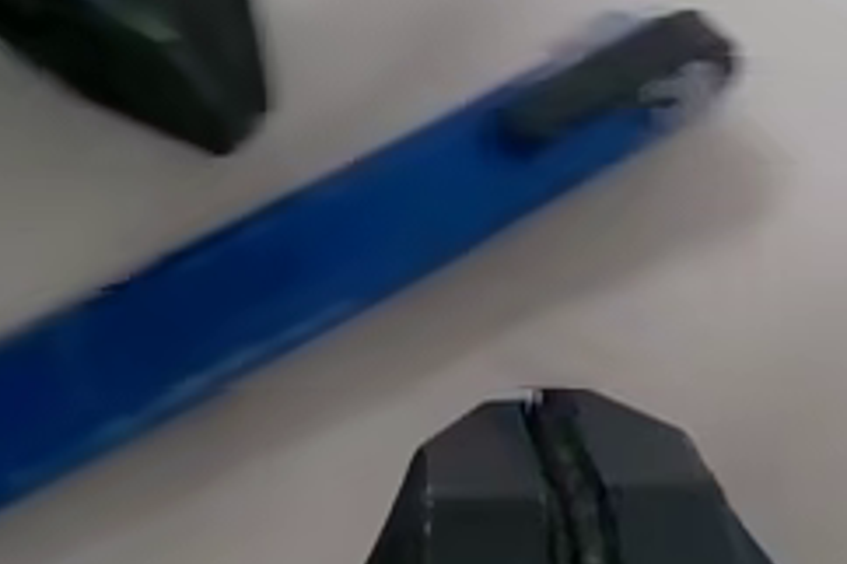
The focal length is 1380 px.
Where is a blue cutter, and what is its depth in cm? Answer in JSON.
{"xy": [57, 394], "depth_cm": 14.0}
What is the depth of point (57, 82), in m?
0.16
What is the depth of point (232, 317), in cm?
14.8
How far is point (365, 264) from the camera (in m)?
0.15
